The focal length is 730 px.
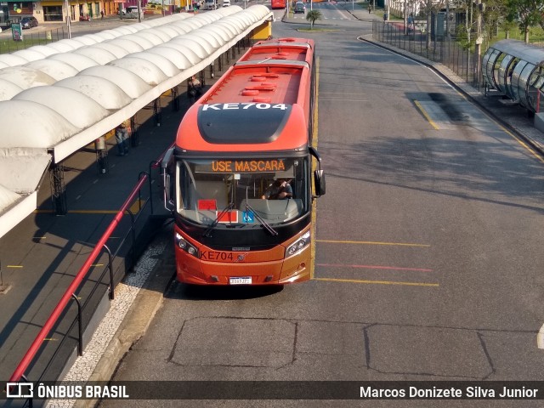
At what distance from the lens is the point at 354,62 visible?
5031cm

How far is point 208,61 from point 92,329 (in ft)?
76.3

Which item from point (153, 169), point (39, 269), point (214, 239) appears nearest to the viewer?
point (214, 239)

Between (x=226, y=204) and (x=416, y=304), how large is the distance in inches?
153

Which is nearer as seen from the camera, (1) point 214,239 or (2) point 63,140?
(1) point 214,239

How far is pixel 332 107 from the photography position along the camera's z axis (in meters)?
33.4

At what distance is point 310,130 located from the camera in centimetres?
1647

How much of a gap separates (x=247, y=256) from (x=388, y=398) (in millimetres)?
3556

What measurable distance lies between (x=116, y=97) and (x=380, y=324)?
12.0 meters

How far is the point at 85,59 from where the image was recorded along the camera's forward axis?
28.2 m

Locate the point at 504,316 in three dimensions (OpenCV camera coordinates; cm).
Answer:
(402, 195, 1258)

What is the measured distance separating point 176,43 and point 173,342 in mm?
23658

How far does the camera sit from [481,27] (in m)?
43.4

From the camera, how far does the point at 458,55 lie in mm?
46312

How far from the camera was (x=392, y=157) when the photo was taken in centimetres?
2419

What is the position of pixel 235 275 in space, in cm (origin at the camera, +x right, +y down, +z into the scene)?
(-62, 123, 1243)

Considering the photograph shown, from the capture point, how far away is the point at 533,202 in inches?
757

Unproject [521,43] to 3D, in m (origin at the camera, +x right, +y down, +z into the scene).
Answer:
(11.29, -7.25, 32.88)

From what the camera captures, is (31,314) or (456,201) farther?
(456,201)

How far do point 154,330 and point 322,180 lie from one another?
12.8 ft

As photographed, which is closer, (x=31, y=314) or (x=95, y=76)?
(x=31, y=314)

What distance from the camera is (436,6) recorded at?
197ft

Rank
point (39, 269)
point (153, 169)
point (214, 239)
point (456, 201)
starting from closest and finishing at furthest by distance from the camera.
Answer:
point (214, 239) → point (39, 269) → point (456, 201) → point (153, 169)
